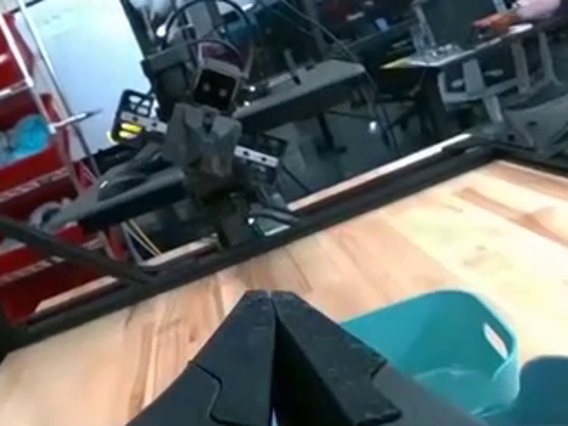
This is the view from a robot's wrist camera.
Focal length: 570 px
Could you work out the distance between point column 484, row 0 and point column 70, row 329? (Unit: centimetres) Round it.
289
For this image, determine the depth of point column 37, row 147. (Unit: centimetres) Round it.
238
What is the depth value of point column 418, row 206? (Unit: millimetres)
736
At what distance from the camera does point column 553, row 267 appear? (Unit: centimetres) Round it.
50
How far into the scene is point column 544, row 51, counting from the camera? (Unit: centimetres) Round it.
298
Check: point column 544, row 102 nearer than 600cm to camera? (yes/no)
Yes
